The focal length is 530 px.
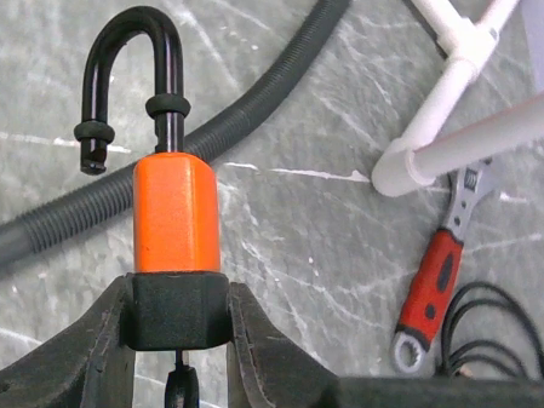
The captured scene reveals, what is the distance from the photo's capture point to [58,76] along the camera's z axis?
1.076ft

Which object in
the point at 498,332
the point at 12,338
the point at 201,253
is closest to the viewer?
the point at 201,253

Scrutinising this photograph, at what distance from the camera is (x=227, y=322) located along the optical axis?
112mm

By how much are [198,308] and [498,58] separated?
60.5 centimetres

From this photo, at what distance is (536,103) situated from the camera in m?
0.347

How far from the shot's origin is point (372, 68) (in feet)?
1.635

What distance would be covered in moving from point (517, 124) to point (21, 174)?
312 millimetres

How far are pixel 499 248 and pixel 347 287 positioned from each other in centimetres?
20.2

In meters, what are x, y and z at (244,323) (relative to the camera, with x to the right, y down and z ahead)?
(-0.006, 0.025, 0.107)

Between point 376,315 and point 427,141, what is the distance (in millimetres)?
154

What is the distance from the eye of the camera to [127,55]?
1.181 feet

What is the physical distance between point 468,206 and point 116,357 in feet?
1.531

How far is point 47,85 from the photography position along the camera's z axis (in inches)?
12.68

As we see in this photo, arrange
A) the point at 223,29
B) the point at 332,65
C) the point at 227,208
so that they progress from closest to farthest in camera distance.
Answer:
1. the point at 227,208
2. the point at 223,29
3. the point at 332,65

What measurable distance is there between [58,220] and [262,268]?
152 mm

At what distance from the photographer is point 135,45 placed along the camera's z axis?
366 millimetres

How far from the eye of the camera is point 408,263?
466mm

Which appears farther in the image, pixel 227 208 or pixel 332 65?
pixel 332 65

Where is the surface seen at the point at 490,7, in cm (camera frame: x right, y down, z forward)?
(22.6, -20.6, 59.3)

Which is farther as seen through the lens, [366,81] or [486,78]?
[486,78]

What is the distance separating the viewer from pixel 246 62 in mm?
418

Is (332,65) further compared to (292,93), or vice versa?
(332,65)

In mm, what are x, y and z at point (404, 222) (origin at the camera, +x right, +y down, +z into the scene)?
(112, 16, 474)
